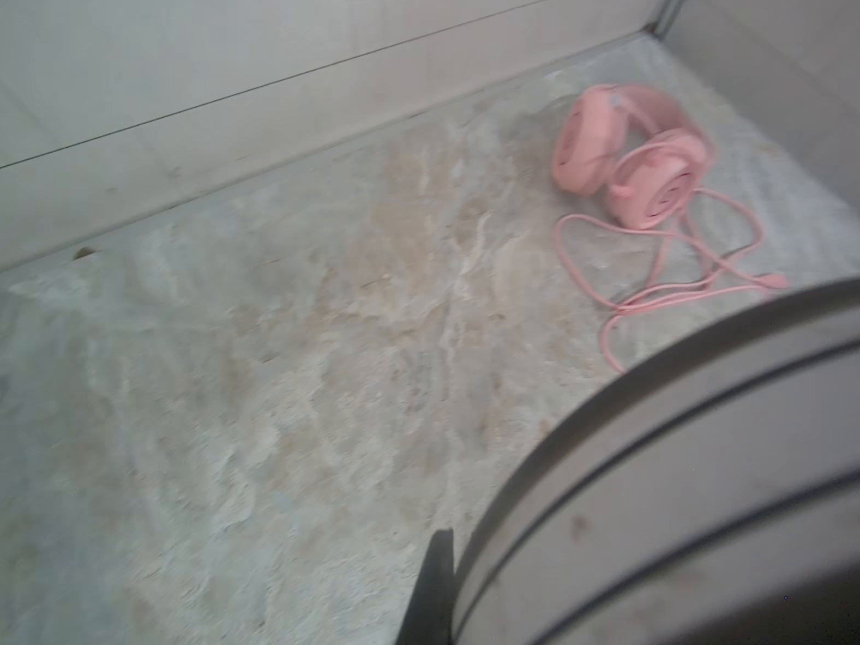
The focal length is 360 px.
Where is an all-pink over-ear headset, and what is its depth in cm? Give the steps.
Location: (651, 180)
Edges: (581, 94), (688, 301)
Apparent size = √((688 − 581)² + (301 − 94)²) = 233 px
Real size ≈ 24.6 cm
Distance = focal length × real size / apparent size = 360 × 24.6 / 233 = 38.0 cm
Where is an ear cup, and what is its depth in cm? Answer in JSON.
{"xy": [589, 142], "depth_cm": 38.5}
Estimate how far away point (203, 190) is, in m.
0.426
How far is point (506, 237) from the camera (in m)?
0.427
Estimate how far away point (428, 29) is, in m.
0.438
